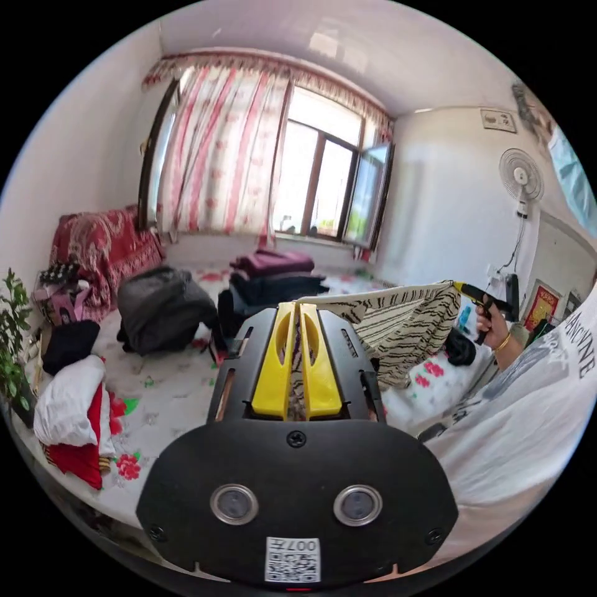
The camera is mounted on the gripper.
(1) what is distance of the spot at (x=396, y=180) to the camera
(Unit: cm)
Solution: 180.8 cm
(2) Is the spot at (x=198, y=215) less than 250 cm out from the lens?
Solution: Yes
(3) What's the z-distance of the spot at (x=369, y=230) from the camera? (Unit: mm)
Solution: 2189 mm
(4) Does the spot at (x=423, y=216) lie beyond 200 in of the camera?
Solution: No
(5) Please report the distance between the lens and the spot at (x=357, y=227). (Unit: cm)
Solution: 233.2 cm
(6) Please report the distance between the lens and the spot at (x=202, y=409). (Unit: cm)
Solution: 44.4 cm
